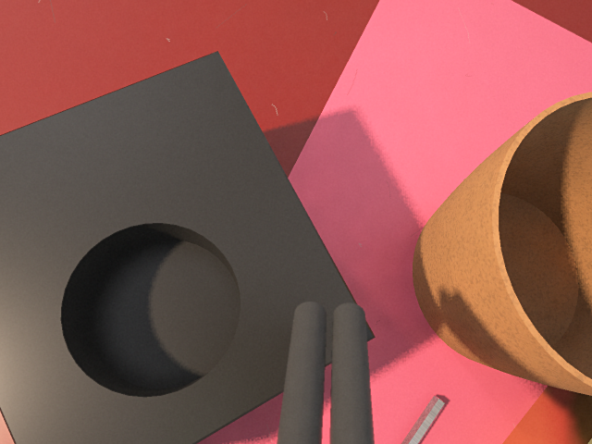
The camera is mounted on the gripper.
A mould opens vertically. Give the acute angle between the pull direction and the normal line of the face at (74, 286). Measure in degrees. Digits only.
90
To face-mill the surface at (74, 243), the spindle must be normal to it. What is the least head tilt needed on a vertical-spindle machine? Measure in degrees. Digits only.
0
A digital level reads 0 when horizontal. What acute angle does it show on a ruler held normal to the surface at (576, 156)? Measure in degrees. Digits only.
4
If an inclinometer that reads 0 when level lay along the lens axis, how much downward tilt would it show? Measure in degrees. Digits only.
75
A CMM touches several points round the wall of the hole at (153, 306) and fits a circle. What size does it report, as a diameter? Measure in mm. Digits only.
36
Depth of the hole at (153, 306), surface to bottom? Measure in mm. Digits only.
18
